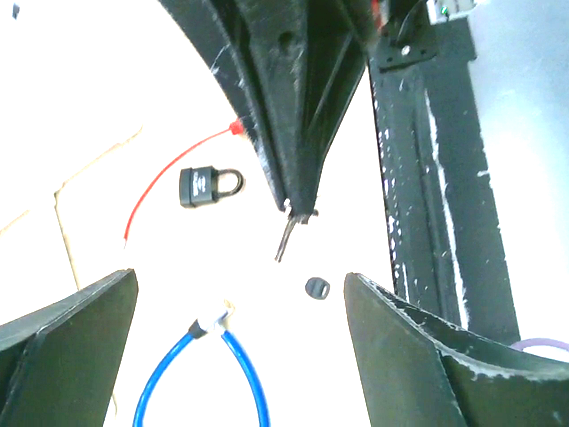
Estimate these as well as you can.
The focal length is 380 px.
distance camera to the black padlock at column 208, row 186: 506 mm
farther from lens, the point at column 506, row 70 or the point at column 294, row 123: the point at column 506, row 70
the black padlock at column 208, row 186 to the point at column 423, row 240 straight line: 274 mm
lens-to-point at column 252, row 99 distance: 146 mm
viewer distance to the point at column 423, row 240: 434 mm
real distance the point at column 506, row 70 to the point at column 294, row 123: 423 mm
